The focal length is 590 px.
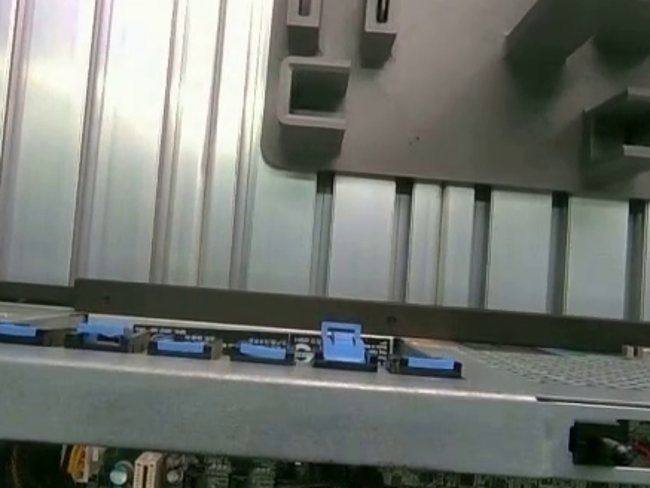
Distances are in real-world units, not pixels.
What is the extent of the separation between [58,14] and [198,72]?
7.7 centimetres

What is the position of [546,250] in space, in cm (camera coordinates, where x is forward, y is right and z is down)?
(29.8, 11.2, 0.4)

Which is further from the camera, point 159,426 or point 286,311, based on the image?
point 286,311

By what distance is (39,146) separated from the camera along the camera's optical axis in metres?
0.290

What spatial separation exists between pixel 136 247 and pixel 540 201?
0.205 meters

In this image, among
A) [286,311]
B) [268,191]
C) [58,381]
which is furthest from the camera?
[268,191]

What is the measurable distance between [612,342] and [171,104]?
0.800ft

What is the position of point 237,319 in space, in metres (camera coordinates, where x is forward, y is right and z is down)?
(0.273, -0.041, 0.035)

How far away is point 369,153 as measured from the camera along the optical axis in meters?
0.293

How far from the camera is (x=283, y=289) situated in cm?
29.0

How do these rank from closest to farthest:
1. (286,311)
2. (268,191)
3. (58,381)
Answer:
(58,381), (286,311), (268,191)

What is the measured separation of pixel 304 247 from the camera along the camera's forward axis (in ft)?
0.959

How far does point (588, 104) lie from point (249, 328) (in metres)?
0.202

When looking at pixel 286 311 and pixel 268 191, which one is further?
pixel 268 191

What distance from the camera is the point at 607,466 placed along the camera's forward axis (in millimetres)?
121

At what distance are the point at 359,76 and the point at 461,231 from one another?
0.305ft

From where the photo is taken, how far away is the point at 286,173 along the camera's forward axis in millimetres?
295

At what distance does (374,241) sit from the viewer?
0.294 metres

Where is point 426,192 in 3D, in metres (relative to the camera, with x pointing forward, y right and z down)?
(0.298, 0.051, -0.026)

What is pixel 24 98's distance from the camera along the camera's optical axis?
0.958 ft

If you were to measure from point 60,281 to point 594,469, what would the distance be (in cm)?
25.0

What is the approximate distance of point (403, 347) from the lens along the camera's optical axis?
25.3 centimetres

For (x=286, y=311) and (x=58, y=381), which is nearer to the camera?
(x=58, y=381)
